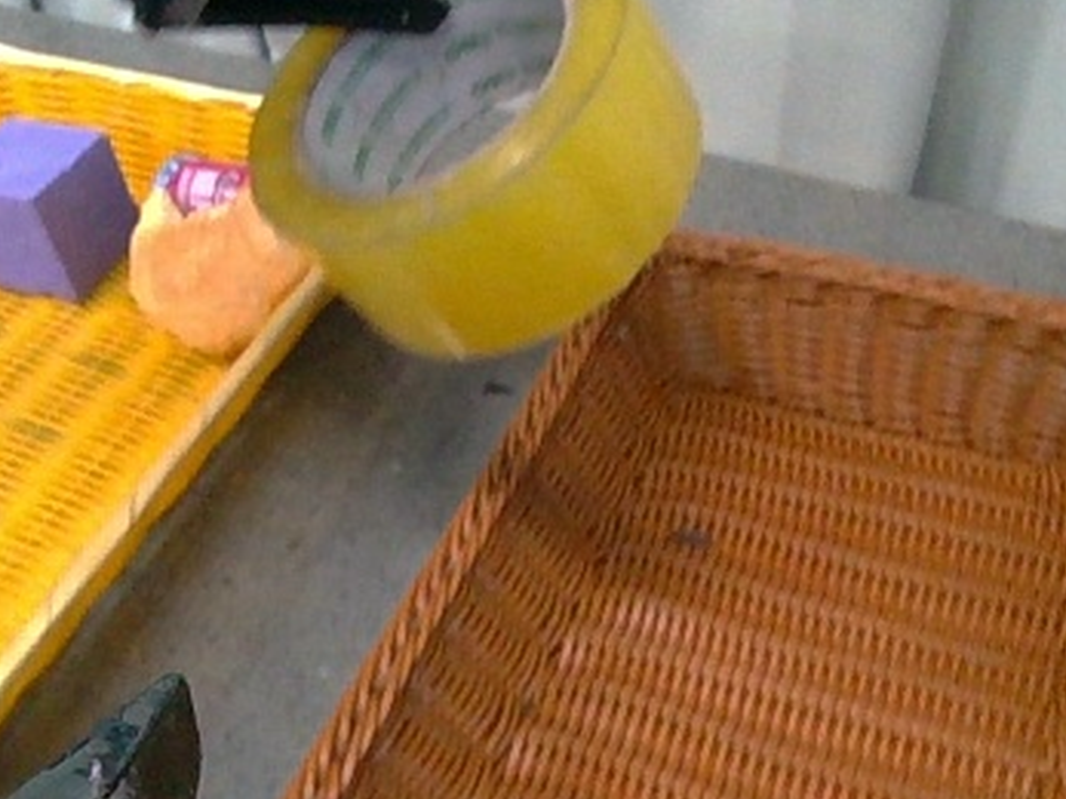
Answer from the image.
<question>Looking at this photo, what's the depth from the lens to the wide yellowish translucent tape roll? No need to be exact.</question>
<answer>12 inches</answer>
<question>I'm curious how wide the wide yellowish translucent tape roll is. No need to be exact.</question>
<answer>4 inches</answer>
